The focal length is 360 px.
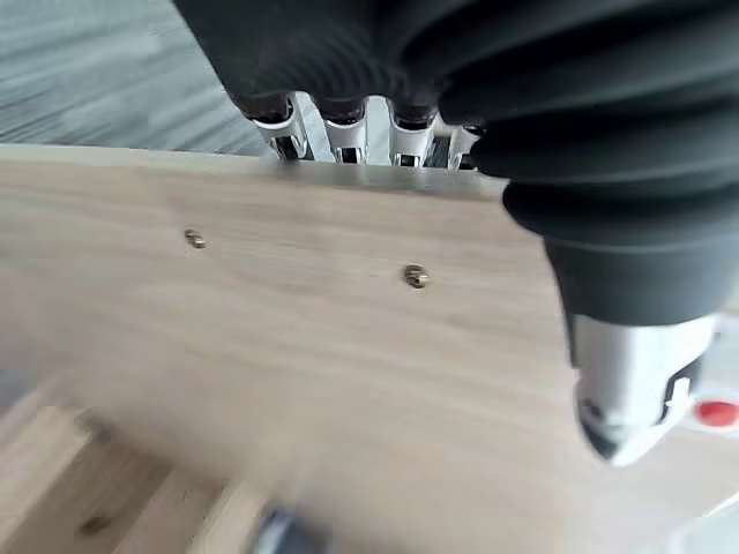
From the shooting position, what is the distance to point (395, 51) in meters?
0.066

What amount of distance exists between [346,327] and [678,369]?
13.4 cm

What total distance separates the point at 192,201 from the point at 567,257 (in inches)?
6.41

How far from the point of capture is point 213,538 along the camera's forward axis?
0.448 metres

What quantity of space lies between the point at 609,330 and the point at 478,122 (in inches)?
1.73

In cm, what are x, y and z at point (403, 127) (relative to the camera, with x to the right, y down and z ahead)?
(1.0, -6.3, 13.5)

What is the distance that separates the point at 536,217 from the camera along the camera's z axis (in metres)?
0.062

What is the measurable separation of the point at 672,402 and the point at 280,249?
0.142m

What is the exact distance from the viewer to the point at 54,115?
58.8cm

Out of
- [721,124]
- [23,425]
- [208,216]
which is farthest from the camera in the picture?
[23,425]

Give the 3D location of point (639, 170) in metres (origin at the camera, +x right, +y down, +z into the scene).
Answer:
(0.035, -0.017, 0.048)

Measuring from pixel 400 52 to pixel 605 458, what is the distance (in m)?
0.092

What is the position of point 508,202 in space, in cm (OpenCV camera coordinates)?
(2.5, -1.8, 6.8)

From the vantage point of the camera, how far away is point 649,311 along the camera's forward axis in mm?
59

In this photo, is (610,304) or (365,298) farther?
(365,298)

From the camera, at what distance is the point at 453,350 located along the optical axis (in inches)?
6.10

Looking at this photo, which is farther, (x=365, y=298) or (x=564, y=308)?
(x=365, y=298)

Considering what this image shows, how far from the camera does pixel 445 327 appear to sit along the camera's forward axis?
148mm

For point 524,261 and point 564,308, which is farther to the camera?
point 524,261

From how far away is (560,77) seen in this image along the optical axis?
0.162 ft

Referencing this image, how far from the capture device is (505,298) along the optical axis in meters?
0.129

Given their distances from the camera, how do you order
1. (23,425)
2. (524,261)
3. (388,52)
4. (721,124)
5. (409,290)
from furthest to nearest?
(23,425) > (409,290) > (524,261) > (388,52) > (721,124)
